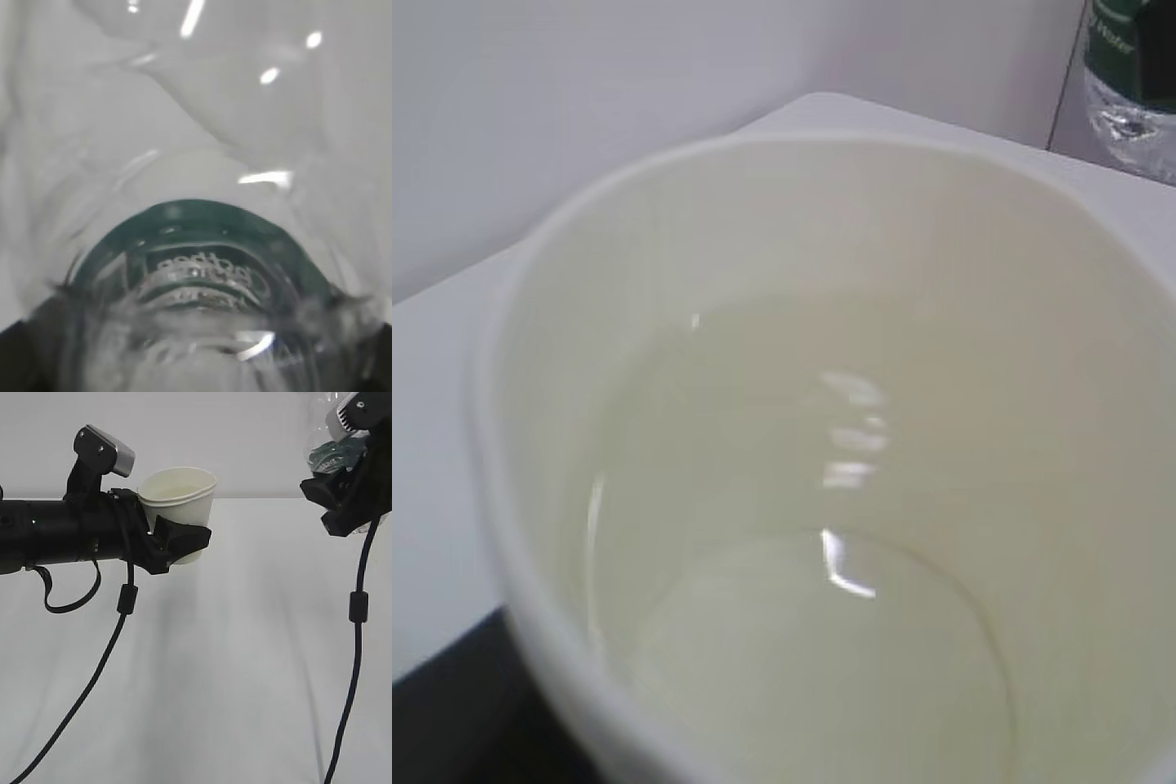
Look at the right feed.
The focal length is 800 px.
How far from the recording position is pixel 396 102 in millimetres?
420

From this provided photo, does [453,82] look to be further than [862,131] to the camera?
No

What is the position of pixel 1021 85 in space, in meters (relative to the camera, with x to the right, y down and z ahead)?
(0.360, -0.464, 1.204)

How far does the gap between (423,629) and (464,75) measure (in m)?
0.30

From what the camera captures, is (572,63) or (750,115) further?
(750,115)

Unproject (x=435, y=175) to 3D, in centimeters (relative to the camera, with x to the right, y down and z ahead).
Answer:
(-19.9, -12.4, 46.2)

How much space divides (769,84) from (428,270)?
353 mm

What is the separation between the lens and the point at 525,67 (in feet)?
1.58

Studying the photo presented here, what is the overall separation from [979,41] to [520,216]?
717 millimetres

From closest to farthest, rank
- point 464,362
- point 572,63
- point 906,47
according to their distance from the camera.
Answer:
point 464,362 < point 572,63 < point 906,47

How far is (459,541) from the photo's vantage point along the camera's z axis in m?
0.34

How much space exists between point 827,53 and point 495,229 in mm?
390

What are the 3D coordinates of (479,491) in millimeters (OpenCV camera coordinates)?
(-136, 44, 366)

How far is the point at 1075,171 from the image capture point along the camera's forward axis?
652 millimetres

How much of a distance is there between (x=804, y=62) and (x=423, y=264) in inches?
15.90

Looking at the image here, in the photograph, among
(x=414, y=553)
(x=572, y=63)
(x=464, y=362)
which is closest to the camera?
(x=414, y=553)

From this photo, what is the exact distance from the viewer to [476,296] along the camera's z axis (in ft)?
1.58

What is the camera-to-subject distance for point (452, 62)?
1.436 ft

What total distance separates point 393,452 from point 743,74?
434 mm

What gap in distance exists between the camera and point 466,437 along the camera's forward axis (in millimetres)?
392

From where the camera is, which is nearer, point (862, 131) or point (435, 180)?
point (435, 180)

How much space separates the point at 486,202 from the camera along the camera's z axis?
19.85 inches

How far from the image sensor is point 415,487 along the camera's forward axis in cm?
36.7
